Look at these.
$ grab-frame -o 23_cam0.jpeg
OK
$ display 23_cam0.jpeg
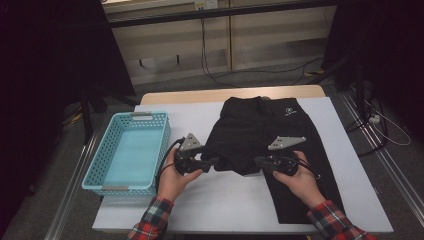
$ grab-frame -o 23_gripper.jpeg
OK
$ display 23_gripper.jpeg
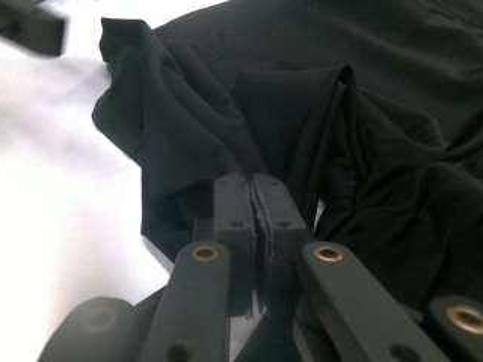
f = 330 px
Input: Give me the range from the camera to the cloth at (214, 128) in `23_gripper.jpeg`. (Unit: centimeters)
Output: The camera is 16.5 centimeters from the cloth at (214, 128) in `23_gripper.jpeg`.
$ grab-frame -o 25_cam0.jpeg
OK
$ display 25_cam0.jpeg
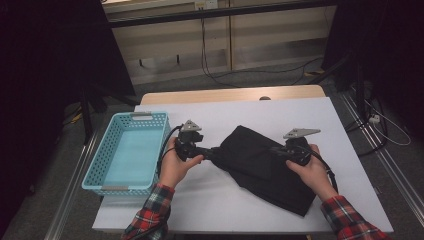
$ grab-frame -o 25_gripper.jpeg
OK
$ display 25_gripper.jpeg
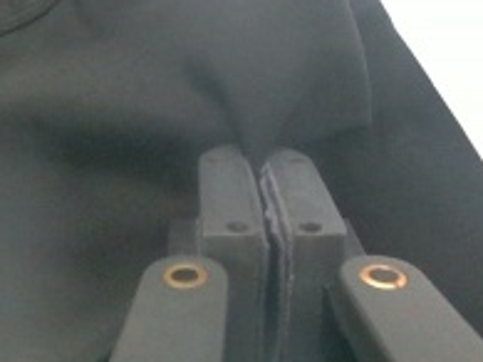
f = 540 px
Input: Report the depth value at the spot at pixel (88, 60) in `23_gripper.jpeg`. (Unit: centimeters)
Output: 22.8 centimeters.
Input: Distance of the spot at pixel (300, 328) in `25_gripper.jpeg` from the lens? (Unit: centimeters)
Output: I'd say 8.6 centimeters.
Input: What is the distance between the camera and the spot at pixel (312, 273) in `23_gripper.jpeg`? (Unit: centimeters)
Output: I'd say 6.7 centimeters.
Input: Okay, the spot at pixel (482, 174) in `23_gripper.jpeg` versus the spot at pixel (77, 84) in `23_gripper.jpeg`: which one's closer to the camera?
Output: The spot at pixel (482, 174) in `23_gripper.jpeg` is closer.
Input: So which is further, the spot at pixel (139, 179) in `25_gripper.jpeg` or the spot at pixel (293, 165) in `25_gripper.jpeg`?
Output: It's the spot at pixel (139, 179) in `25_gripper.jpeg`.
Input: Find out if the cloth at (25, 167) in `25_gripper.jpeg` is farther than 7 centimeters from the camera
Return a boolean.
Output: true
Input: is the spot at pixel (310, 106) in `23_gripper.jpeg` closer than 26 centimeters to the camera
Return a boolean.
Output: true
